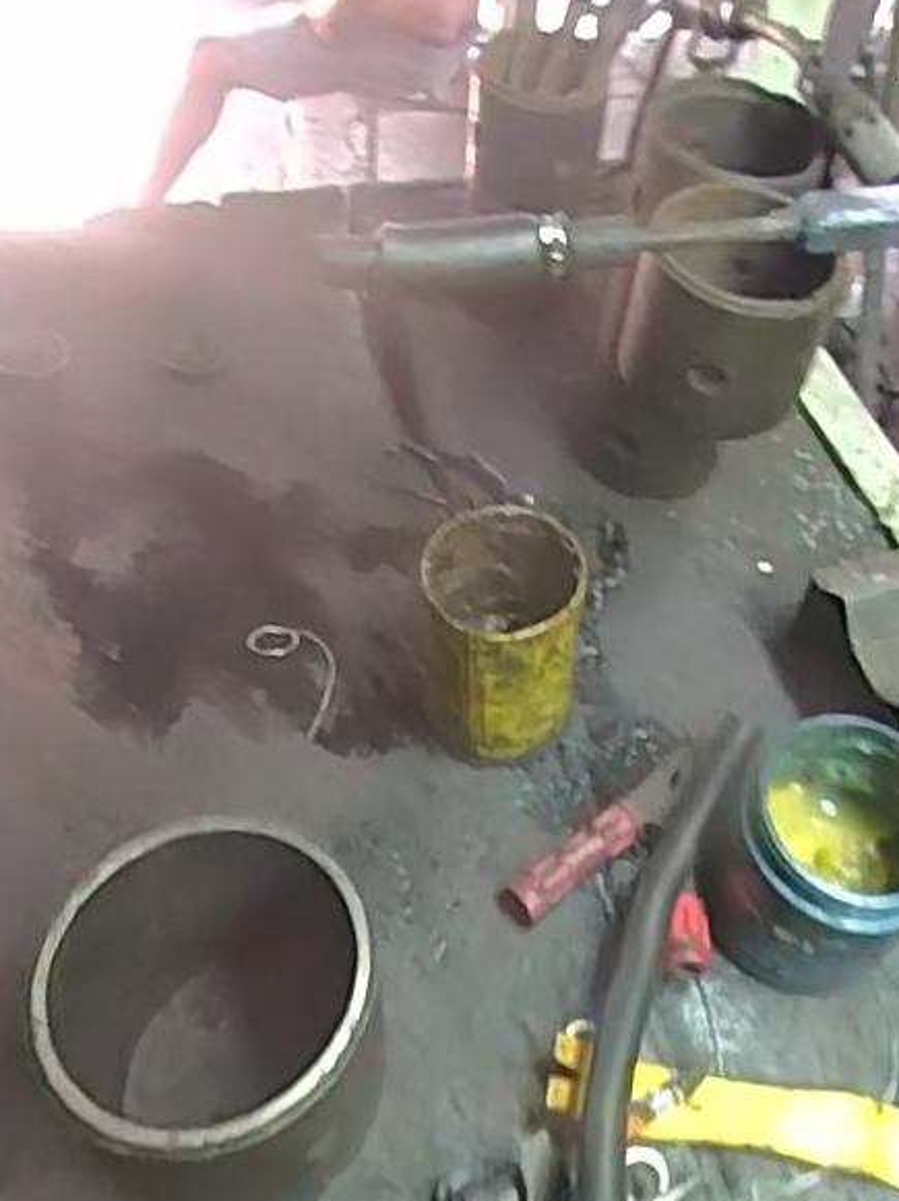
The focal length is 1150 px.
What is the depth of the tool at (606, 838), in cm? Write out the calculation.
Edge pixels: (506, 911), (690, 764)
Real size across the view ≈ 11.2 cm
Size in pixels = √((690 − 506)² + (911 − 764)²) = 236 px
Distance from the camera = focal length × real size ÷ size in pixels = 1150 × 11.2 ÷ 236 = 54.6 cm
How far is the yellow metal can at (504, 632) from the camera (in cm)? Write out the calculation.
Edge pixels: (504, 503), (504, 761)
Real size across the view ≈ 12.5 cm
Size in pixels = 761 − 503 = 258 px
Distance from the camera = focal length × real size ÷ size in pixels = 1150 × 12.5 ÷ 258 = 55.7 cm
